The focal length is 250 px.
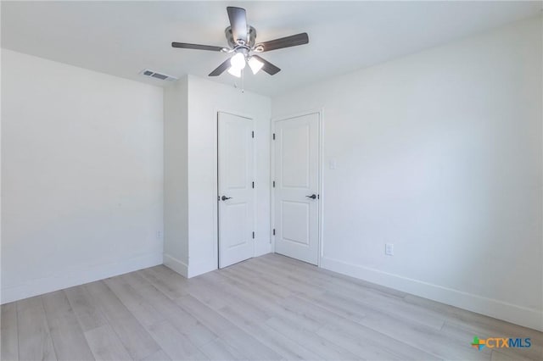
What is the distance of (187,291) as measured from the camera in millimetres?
2723

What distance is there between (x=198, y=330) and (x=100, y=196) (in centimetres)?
208

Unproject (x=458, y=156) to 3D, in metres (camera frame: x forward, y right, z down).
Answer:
(2.37, 1.77, -0.23)

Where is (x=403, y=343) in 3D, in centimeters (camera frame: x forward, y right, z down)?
(188, 99, 122)

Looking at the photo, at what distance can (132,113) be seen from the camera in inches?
130

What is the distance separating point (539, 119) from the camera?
2.01 m

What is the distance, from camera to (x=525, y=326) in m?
2.06

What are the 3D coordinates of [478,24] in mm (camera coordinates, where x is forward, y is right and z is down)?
(2113, 1745, -1322)

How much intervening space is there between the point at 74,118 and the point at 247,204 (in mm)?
2363

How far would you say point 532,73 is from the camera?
2.04m

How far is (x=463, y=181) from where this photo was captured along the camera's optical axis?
7.69 feet

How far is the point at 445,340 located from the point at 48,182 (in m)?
4.03

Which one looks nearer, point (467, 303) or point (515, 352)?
point (515, 352)

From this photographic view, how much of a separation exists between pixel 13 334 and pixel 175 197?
1.85 m

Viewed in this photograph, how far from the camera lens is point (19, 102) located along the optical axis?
2.55m

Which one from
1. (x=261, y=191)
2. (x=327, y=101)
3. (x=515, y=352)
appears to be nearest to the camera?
(x=515, y=352)

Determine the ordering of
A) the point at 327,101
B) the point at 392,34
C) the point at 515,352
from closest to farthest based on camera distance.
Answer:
the point at 515,352 → the point at 392,34 → the point at 327,101

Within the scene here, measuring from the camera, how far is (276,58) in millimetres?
2660

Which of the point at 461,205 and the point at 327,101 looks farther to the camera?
the point at 327,101

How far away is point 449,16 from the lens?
6.58 ft

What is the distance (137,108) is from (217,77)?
1.16 m

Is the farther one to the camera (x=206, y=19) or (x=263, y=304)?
(x=263, y=304)

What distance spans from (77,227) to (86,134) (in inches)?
43.2
